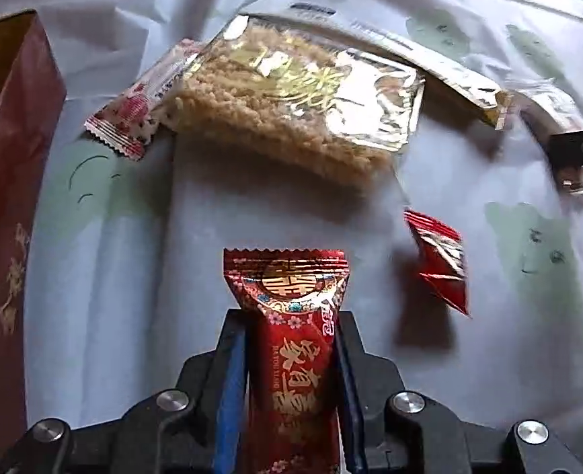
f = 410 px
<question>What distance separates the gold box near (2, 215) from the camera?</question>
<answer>Its depth is about 12.0 cm.</answer>
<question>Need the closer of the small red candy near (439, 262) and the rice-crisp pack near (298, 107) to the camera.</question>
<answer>The small red candy is closer to the camera.</answer>
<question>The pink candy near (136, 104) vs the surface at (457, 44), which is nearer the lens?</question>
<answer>The pink candy near (136, 104).</answer>
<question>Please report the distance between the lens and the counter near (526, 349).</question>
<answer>Depth: 14.5 cm.</answer>
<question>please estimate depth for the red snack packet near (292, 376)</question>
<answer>9.9 cm or so.</answer>
